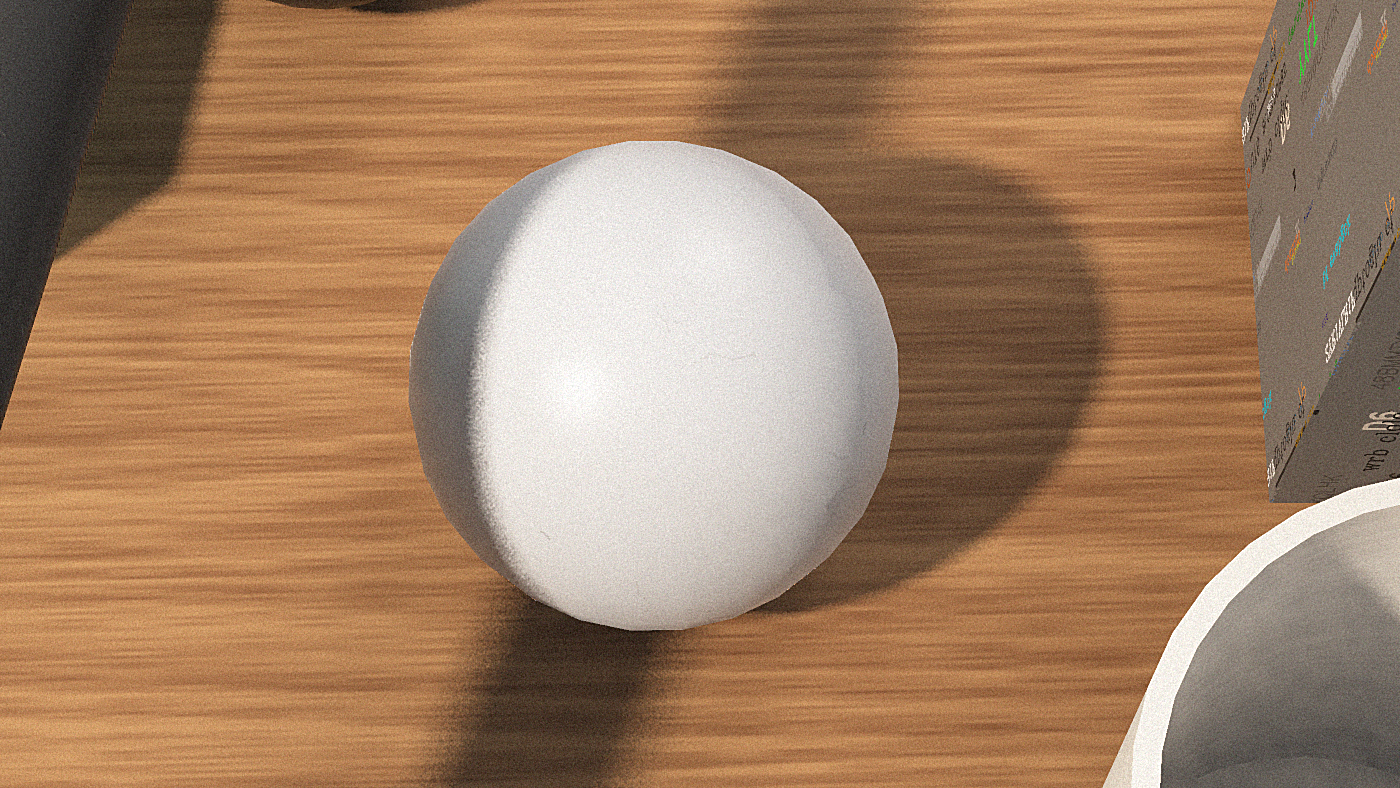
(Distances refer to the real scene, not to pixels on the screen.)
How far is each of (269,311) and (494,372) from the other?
0.079 metres

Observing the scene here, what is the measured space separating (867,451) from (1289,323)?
70 mm

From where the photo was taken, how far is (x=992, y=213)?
0.454 meters

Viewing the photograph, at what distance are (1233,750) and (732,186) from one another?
10.4 centimetres

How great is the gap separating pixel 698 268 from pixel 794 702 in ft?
0.252

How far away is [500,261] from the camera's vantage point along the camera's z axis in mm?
384

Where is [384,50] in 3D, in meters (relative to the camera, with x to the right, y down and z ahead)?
(-0.049, -0.054, 0.465)

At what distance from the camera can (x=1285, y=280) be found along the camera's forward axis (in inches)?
16.68

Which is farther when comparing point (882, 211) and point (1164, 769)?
point (882, 211)

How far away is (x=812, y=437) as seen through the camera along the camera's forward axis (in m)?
0.381

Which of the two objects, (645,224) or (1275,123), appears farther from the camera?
(1275,123)

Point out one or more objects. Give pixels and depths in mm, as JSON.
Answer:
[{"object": "ball", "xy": [653, 385], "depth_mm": 373}]

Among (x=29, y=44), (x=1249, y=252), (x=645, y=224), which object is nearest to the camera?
(x=29, y=44)

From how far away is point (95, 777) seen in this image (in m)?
0.418

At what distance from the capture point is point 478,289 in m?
0.384

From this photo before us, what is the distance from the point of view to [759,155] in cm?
45.8

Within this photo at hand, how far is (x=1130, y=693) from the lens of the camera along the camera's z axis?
0.424 metres

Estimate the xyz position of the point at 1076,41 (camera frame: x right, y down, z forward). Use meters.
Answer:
(0.059, -0.055, 0.466)
